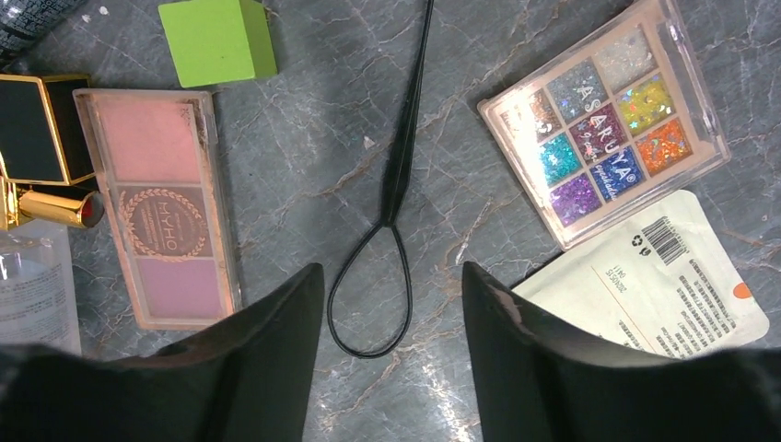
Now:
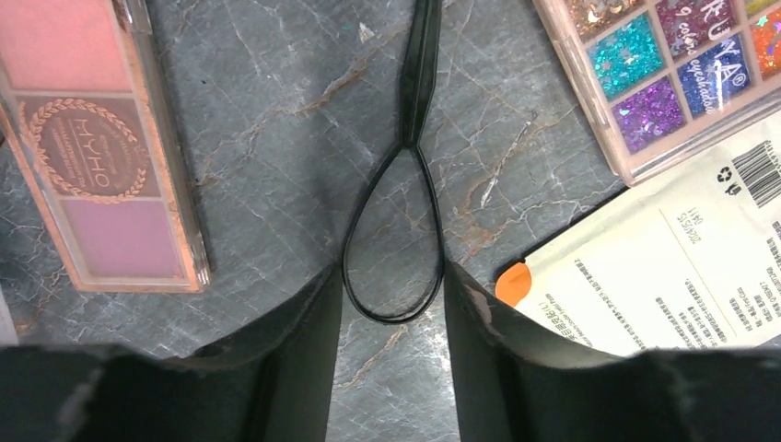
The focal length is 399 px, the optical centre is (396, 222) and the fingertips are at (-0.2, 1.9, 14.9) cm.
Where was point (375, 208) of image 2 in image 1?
[375, 265]
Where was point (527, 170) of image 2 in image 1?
[489, 237]
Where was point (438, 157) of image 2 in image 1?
[422, 227]
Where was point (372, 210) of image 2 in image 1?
[373, 266]
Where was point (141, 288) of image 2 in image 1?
[189, 327]
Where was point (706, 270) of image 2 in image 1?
[634, 313]
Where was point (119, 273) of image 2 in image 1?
[174, 315]
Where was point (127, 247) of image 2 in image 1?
[183, 294]
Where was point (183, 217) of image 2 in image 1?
[228, 272]
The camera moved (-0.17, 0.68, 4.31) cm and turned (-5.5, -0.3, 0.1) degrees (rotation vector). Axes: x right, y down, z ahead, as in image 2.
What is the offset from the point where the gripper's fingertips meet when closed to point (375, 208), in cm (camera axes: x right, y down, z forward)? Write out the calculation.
In image 1: (375, 265)
Lens distortion: small
Corrected for the turn = (375, 265) rotated by (5.5, 0.3, -0.1) degrees = (377, 227)
Shift in y = 227 - 208 = 19 px
Pixels from centre = 227 - 222 = 5 px
Depth = (focal length × move down - pixels from centre × move ahead) / shift = (399 × 0.68 - 5 × 4.31) / 19 = (271.32 - 21.55) / 19 = 249.77 / 19 = 13.1 cm
Right of the camera = (x - centre x) × depth / focal length = (375 - 396) × 13.1 / 399 = -0.7 cm
Down from the camera = (y - centre y) × depth / focal length = (208 - 222) × 13.1 / 399 = -0.5 cm
From the fingertips = (right, down, depth) - fingertips = (-0.7, -0.5, 13.1) - (-0.2, 1.9, 14.9) = (-0.5, -2.4, -1.8) cm
Between the fingers? no
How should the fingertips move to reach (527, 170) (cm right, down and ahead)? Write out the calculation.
In image 1: (489, 237)
Lens distortion: small
Corrected for the turn = (489, 237) rotated by (5.5, 0.3, -0.1) degrees = (491, 198)
Shift in x = 491 - 527 = -36 px
Pixels from centre = 491 - 396 = 95 px
Depth = (focal length × move right - pixels from centre × move ahead) / shift = (399 × (-0.17) - 95 × 4.31) / (-36) = (-67.83 - 409.45) / (-36) = -477.28 / (-36) = 13.3 cm
Right of the camera = (x - centre x) × depth / focal length = (527 - 396) × 13.3 / 399 = 4.4 cm
Down from the camera = (y - centre y) × depth / focal length = (170 - 222) × 13.3 / 399 = -1.7 cm
From the fingertips = (right, down, depth) - fingertips = (4.4, -1.7, 13.3) - (-0.2, 1.9, 14.9) = (4.6, -3.6, -1.6) cm
Between the fingers? no
